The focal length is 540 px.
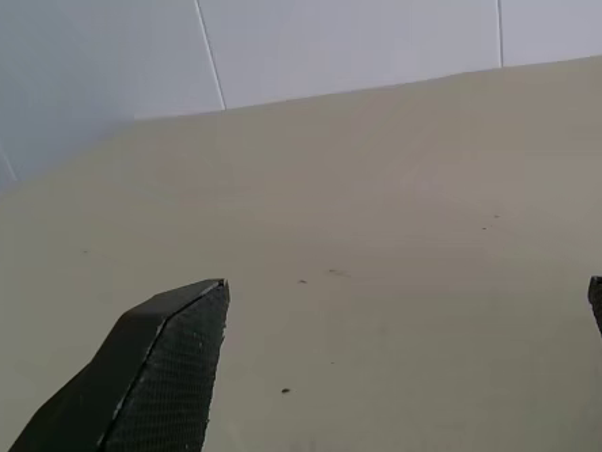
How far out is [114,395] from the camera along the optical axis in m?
0.064

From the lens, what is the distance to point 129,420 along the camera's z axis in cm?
6.4

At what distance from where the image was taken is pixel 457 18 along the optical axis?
2.139 feet

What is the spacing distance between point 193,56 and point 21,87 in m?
0.294

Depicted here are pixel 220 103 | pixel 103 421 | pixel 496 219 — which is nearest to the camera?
pixel 103 421

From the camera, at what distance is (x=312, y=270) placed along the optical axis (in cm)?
27.5

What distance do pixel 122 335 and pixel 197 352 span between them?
15mm

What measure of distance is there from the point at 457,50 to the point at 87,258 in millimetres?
517

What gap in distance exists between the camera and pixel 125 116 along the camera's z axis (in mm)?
837

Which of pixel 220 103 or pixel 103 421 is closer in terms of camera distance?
pixel 103 421

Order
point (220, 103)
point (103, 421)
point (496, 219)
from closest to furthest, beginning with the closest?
point (103, 421) < point (496, 219) < point (220, 103)

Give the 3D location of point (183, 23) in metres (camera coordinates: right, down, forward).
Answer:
(-0.159, -0.276, 0.757)

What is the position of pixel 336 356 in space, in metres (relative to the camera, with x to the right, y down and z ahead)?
(0.014, 0.051, 0.206)

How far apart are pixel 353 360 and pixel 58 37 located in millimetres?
799

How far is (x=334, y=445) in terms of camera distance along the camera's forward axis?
166 millimetres

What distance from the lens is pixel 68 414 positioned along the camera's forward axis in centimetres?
6.3

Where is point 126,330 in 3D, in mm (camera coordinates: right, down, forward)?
(-24, 15, 76)

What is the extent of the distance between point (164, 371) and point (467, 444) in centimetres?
11.4

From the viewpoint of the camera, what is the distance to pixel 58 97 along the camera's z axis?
85.6cm

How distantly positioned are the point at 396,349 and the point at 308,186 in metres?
0.220

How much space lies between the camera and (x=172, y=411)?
75 millimetres

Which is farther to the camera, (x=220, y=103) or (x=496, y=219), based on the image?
(x=220, y=103)
